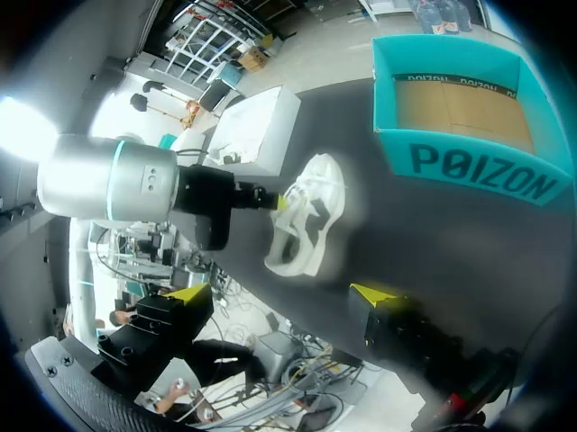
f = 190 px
**Question:** What's the as-the-crow-flies distance from the spot at x=426, y=119 to the spot at x=413, y=153? I need it in inches.
**Answer:** I'd say 6.9 inches.

**Question:** What's the as-the-crow-flies distance from the spot at x=248, y=130 to the spot at x=131, y=239? I need it in inches.
**Answer:** I'd say 157.0 inches.

**Question:** What's the as-the-crow-flies distance from the spot at x=306, y=310 to the spot at x=301, y=194? I need it in inches.
**Answer:** I'd say 10.8 inches.

**Question:** i need the depth for the spot at x=248, y=130
I need it in inches.
**Answer:** 25.1 inches from the camera.

